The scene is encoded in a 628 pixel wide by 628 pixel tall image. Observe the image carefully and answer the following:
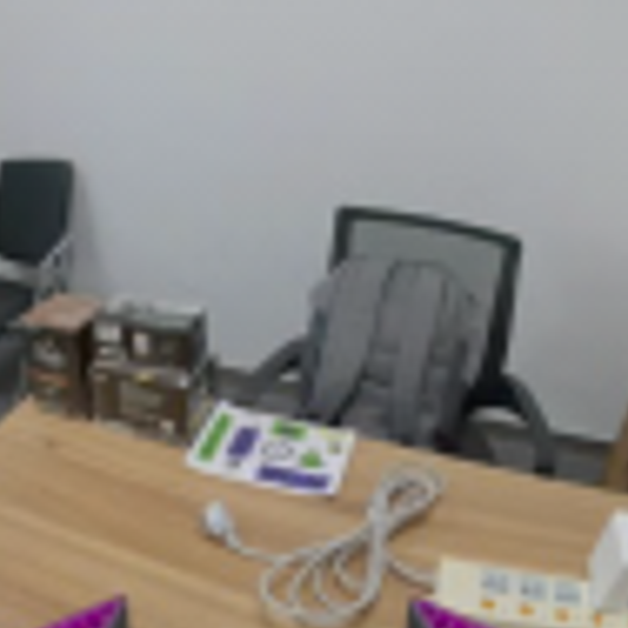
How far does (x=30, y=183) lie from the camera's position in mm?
1856

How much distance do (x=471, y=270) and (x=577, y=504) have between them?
0.63 meters

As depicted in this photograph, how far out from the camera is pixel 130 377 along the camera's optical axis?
0.69 metres

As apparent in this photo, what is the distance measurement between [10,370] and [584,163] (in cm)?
211.9

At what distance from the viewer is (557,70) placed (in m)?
1.43

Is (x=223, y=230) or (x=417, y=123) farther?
(x=223, y=230)

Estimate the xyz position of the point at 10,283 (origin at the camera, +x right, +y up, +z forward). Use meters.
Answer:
(-1.075, 0.133, 1.889)

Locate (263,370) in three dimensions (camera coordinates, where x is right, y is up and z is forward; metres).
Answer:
(-0.097, -0.110, 1.142)

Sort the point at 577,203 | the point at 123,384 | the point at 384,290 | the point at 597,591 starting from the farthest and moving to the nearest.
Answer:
1. the point at 577,203
2. the point at 384,290
3. the point at 123,384
4. the point at 597,591

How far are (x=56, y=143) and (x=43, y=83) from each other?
0.23m

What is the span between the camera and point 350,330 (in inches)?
44.56

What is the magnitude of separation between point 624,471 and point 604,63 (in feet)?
3.62

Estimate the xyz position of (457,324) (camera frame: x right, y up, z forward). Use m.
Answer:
(0.286, -0.015, 1.140)

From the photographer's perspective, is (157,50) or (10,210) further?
(10,210)

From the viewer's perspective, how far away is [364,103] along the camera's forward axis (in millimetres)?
1594

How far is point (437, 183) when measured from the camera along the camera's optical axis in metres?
1.66

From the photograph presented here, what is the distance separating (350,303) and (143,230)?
104.5cm

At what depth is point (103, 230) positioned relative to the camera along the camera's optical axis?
1954 mm

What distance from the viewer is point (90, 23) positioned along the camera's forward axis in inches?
63.64

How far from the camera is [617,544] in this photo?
48.4cm

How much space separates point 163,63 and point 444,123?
85.3cm

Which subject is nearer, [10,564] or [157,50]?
[10,564]

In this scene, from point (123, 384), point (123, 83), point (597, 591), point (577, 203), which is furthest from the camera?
point (123, 83)
